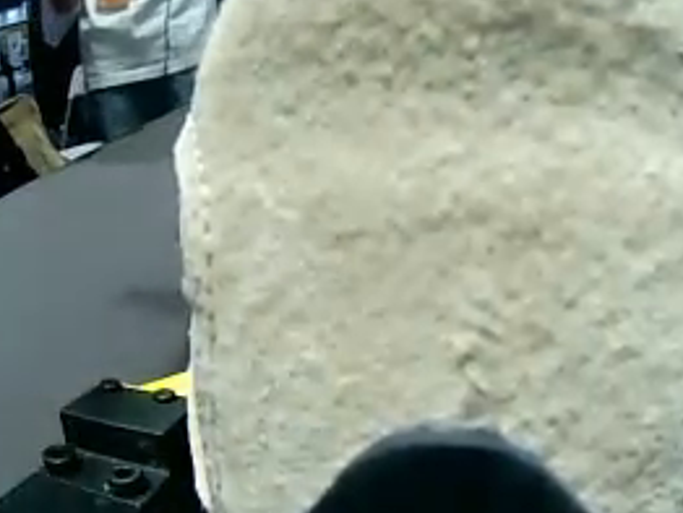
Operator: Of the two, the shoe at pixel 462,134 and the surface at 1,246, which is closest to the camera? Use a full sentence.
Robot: Measured from the camera, the closer of the shoe at pixel 462,134 and the surface at 1,246 is the shoe at pixel 462,134.
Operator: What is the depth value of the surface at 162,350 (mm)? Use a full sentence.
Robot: The surface at 162,350 sits 196 mm from the camera.
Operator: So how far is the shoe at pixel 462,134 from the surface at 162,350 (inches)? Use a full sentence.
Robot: The estimated distance from the surface at 162,350 to the shoe at pixel 462,134 is 6.7 in.
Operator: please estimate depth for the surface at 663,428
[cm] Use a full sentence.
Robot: Measured from the camera, the surface at 663,428 is 5.2 cm away.
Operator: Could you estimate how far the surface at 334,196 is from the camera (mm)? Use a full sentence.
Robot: Measured from the camera, the surface at 334,196 is 57 mm away.
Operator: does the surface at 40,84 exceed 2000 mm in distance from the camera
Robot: Yes.
